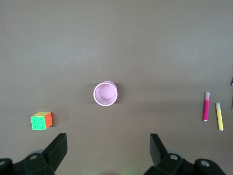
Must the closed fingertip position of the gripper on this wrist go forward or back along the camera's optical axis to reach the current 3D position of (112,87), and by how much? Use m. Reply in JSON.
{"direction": "forward", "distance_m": 0.450}

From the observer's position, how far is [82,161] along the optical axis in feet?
2.224

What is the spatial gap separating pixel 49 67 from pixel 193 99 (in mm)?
655

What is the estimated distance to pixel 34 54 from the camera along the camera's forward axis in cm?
60.5

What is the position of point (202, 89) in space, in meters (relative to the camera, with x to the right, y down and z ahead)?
(0.377, 0.004, 0.620)

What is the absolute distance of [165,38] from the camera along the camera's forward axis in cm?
58.9

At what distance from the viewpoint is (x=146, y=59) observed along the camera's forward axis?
603 mm

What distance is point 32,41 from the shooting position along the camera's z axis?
597mm

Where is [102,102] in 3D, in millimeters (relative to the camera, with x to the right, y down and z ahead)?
(-60, 54, 552)

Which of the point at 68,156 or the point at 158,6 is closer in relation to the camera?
the point at 158,6

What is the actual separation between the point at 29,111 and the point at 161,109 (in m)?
0.604

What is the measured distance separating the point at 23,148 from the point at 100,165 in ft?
1.249

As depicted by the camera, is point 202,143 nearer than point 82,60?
No

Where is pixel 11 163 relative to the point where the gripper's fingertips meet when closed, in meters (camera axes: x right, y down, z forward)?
(-0.066, -0.008, -0.063)

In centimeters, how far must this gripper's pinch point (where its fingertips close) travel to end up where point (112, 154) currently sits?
56.4

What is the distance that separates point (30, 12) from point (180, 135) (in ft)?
2.785

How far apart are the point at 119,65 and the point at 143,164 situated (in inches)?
19.19

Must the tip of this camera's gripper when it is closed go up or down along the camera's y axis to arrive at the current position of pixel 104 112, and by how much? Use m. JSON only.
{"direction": "down", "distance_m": 0.045}

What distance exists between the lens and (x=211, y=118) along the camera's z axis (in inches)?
25.20

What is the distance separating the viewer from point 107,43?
595 millimetres

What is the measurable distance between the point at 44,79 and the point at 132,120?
43.9cm

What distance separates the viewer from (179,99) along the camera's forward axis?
0.628 meters

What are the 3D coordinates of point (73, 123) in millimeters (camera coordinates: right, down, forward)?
(-204, 158, 649)

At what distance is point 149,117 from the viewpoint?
641 millimetres

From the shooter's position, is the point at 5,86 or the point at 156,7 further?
the point at 5,86

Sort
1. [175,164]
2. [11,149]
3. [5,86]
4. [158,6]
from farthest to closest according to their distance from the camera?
1. [11,149]
2. [5,86]
3. [158,6]
4. [175,164]

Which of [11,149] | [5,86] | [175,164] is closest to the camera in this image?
[175,164]
